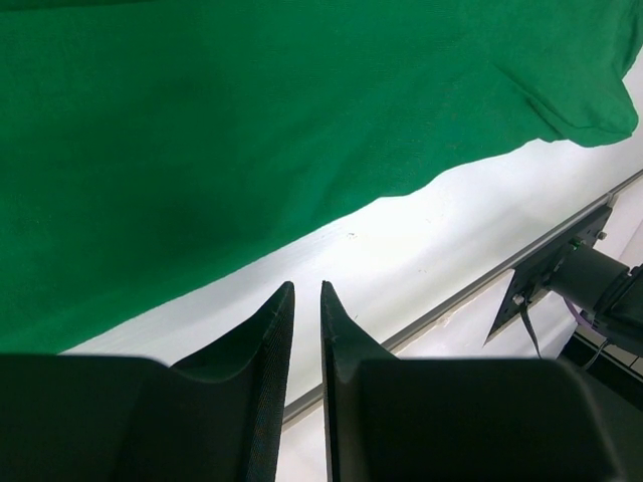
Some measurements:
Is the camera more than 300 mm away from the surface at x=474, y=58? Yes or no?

no

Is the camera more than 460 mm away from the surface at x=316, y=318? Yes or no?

no

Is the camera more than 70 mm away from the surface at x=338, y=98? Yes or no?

yes

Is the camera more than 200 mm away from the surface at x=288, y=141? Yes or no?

no

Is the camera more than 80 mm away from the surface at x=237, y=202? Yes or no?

yes

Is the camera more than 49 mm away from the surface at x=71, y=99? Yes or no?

yes

